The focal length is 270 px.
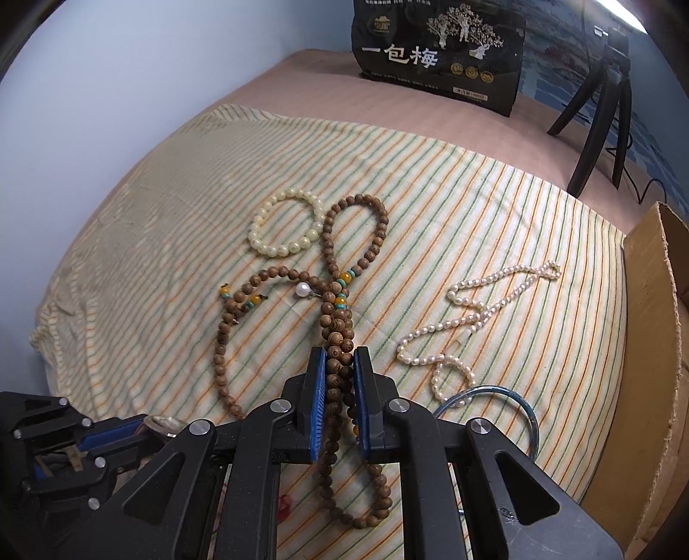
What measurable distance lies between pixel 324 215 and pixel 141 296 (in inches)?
6.60

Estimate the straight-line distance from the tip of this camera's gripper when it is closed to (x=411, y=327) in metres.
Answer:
0.04

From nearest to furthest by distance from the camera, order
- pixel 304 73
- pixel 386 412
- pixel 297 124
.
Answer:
1. pixel 386 412
2. pixel 297 124
3. pixel 304 73

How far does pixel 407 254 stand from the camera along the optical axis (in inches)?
6.22

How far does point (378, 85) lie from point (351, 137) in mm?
164

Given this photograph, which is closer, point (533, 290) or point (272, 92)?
point (533, 290)

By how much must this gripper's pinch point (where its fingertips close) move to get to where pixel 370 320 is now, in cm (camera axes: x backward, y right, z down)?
(-1.3, 1.6, -1.8)

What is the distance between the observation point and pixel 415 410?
0.245ft

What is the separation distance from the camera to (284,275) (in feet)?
0.53

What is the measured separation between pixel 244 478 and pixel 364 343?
0.320ft

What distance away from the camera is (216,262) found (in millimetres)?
178

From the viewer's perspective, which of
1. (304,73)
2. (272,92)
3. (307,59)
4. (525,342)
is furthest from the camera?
(307,59)

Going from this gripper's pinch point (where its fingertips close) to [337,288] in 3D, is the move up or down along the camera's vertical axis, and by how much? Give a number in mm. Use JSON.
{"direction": "up", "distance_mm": 35}

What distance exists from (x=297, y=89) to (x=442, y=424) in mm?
431

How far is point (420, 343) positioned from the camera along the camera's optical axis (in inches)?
5.20

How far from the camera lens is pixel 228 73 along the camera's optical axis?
0.34 meters

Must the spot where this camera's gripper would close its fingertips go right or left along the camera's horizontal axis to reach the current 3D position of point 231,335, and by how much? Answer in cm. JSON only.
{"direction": "left", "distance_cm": 6.6}

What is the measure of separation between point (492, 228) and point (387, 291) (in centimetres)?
8.9

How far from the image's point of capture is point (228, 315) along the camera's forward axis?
0.15 meters

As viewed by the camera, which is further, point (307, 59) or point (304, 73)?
point (307, 59)

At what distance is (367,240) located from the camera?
168 millimetres

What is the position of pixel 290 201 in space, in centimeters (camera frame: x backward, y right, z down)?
(-19.6, -3.8, -6.6)

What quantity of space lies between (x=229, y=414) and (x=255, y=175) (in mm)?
194

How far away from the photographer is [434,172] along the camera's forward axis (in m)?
0.19

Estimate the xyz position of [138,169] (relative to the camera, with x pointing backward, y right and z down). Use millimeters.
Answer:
(-282, -299, -176)

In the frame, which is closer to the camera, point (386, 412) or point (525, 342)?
point (386, 412)

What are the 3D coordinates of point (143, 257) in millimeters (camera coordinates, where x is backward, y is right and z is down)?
(-198, -183, -27)
